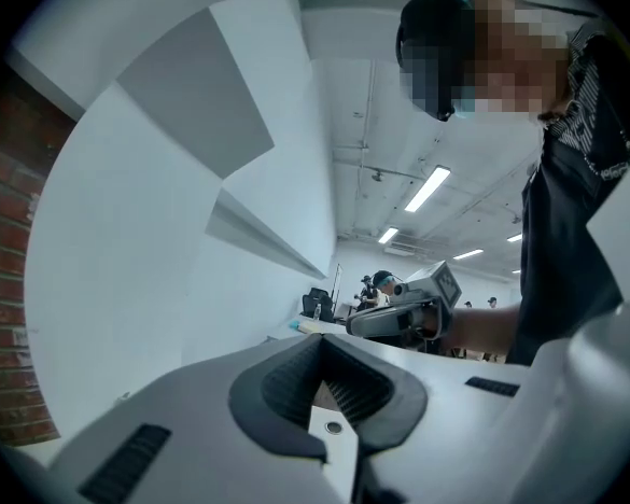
The depth of pixel (198, 167) is 371 millimetres.
The depth of pixel (196, 197) is 391 millimetres.
The depth of pixel (428, 140) is 1667 millimetres.
The depth of pixel (382, 340) is 213 millimetres.
The depth of pixel (307, 211) is 1580 millimetres.
The depth of pixel (444, 210) is 2935 millimetres.
Measured in 3D, the distance from pixel (284, 220) to pixel (307, 211) is 524 millimetres.
Measured point to point, pixel (428, 140) and pixel (196, 197) are 2615 millimetres apart.
